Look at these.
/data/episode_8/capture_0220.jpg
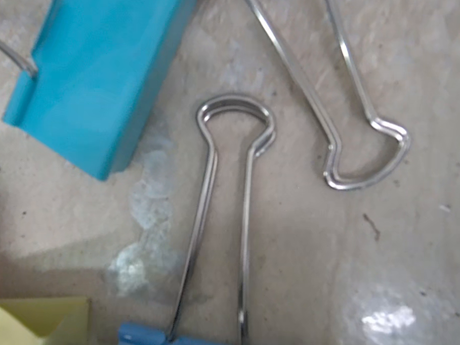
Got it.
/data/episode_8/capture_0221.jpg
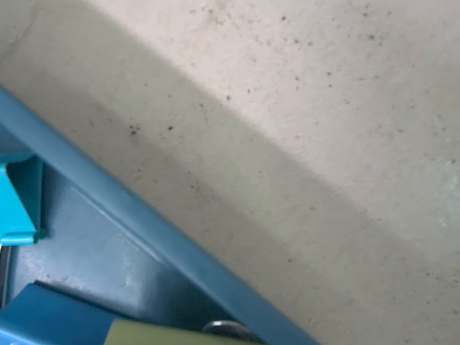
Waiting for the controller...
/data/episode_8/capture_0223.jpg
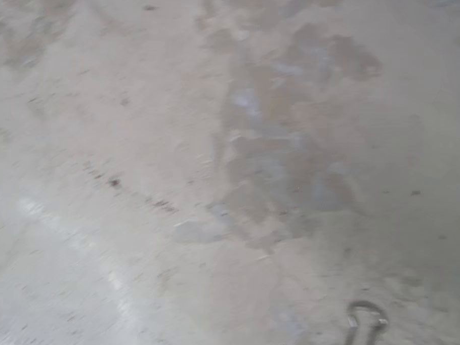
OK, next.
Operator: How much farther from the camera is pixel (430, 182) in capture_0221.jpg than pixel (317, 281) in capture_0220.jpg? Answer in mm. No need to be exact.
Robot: 33
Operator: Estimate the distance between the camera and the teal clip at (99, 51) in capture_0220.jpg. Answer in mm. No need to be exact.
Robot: 81
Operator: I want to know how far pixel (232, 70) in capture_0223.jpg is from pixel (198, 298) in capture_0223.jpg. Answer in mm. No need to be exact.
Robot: 143
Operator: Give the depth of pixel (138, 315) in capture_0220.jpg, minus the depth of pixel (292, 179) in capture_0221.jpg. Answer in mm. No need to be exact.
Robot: -30
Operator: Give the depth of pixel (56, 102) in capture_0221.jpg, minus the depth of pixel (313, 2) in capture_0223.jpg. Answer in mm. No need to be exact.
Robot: -114
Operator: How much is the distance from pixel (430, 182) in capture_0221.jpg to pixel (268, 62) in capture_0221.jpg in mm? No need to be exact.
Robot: 72
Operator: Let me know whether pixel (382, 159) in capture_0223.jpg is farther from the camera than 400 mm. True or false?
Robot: False
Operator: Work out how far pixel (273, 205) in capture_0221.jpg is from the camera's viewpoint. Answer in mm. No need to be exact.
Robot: 132
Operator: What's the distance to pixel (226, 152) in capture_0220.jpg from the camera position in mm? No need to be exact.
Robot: 101
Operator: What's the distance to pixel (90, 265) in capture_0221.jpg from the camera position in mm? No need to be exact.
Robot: 126
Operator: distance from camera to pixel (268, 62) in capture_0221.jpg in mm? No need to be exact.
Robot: 135
